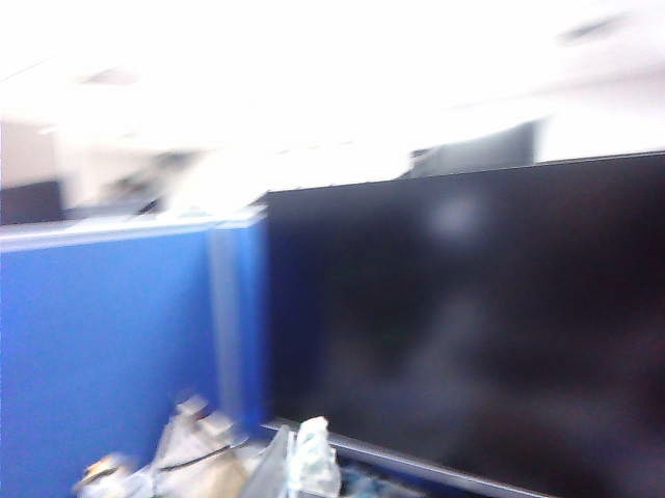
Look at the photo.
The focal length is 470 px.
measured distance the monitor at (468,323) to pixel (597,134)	10.7ft
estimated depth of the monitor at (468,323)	1.7ft
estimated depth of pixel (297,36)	10.0ft
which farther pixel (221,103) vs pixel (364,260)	pixel (221,103)
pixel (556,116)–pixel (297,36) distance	6.1ft
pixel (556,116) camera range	10.9ft
